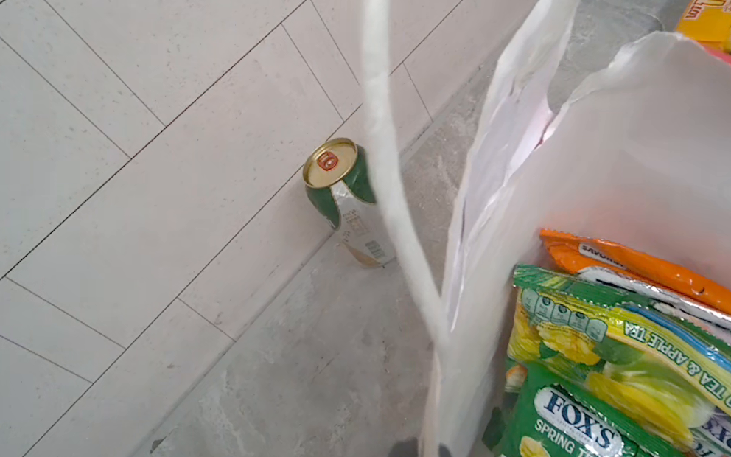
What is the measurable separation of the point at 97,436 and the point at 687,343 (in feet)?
1.688

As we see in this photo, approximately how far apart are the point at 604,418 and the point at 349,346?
0.247 metres

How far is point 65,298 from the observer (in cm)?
45.2

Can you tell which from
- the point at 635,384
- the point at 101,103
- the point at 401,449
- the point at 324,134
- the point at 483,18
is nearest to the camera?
the point at 401,449

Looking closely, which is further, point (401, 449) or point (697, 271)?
point (697, 271)

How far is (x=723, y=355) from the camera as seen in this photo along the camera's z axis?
22.6 centimetres

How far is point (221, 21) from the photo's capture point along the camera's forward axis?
43.7 cm

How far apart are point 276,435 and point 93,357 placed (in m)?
0.183

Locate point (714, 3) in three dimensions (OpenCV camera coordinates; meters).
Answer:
(0.311, -0.187, 0.394)

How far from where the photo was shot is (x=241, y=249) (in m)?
0.532

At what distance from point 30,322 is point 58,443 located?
12.2cm

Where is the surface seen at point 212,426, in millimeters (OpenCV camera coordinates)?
(-137, 168, 490)

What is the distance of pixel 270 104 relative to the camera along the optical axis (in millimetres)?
492

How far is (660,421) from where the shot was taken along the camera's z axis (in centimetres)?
24.5

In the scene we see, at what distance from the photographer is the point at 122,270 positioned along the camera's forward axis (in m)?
0.471

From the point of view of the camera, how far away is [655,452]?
0.247m

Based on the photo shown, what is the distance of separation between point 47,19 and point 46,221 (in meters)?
0.147

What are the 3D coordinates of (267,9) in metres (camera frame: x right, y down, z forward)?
(-0.090, -0.193, 0.456)

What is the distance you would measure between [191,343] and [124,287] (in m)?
0.094

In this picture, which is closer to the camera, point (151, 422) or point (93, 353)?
point (93, 353)

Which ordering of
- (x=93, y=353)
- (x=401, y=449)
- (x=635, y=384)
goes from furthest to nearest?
(x=93, y=353), (x=635, y=384), (x=401, y=449)

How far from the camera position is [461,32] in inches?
23.75

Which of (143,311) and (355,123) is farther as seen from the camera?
(355,123)
